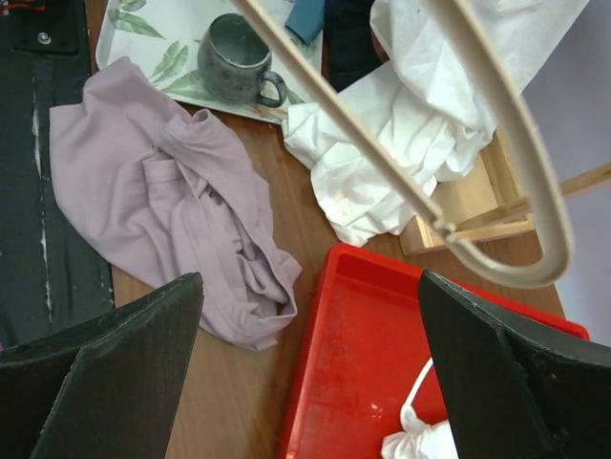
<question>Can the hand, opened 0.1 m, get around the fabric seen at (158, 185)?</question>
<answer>Nope</answer>
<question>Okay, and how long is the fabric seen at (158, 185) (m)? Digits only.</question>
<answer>0.357</answer>
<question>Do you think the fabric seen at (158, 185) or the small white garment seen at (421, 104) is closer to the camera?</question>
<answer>fabric</answer>
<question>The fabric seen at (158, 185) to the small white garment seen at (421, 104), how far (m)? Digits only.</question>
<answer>0.354</answer>
